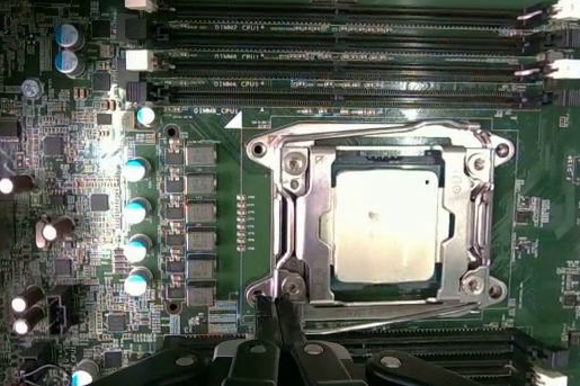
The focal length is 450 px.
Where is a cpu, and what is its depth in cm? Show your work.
Location: (390, 224)
Opposite edges: (386, 169), (386, 283)
Apparent span = 283 - 169 = 114 px
Physical span ~ 4.3 cm
Distance = focal length * physical span / apparent span = 450 * 4.3 / 114 = 17.0 cm
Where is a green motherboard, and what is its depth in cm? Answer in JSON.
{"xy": [64, 170], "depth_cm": 16.6}
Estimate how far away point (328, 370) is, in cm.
10.1
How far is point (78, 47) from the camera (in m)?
0.160
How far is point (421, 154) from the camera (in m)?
0.169
